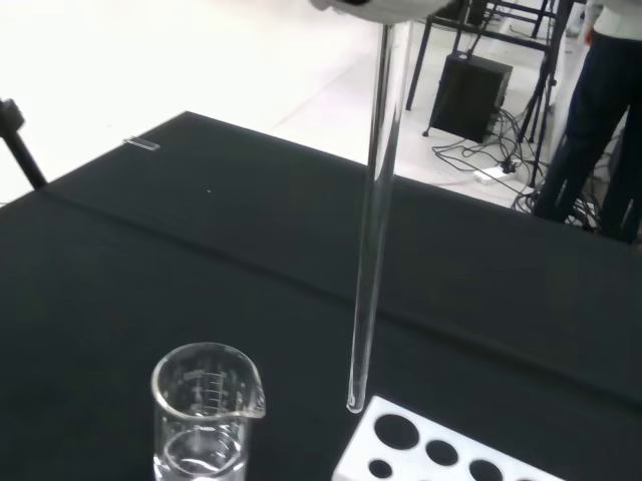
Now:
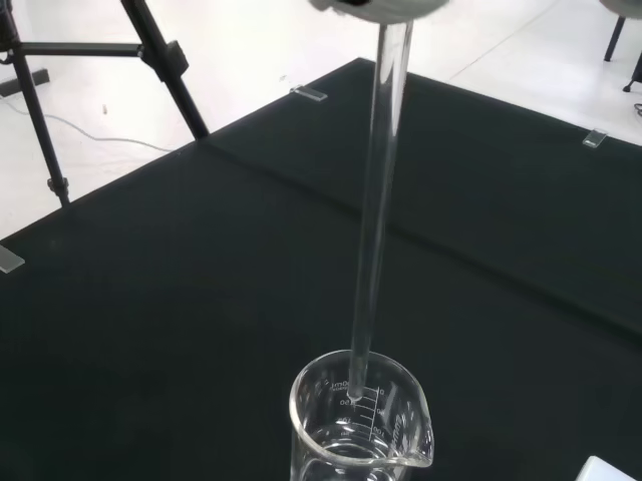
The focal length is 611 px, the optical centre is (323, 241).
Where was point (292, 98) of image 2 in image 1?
[126, 148]
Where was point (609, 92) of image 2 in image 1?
[412, 137]
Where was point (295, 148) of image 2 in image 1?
[134, 193]
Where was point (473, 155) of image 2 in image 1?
[292, 194]
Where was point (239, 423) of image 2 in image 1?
[104, 426]
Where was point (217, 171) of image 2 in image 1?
[59, 217]
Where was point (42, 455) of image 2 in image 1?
out of view
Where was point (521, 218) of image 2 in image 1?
[331, 243]
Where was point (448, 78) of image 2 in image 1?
[272, 126]
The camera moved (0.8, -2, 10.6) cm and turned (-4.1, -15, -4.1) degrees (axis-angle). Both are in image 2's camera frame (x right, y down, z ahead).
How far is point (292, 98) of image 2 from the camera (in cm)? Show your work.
Match in image 1: (126, 148)
Lens distortion: small
Corrected for the turn = (126, 148) rotated by (4.1, 15, 4.1) degrees = (299, 100)
Parallax in x = 299 - 292 = 7 px, too small to triangulate
Estimated depth ~ 79.2 cm
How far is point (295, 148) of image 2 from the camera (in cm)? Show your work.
Match in image 1: (134, 193)
Lens distortion: small
Corrected for the turn = (134, 193) rotated by (4.1, 15, 4.1) degrees = (304, 144)
Parallax in x = 304 - 295 = 9 px, too small to triangulate
Estimated depth ~ 68.7 cm
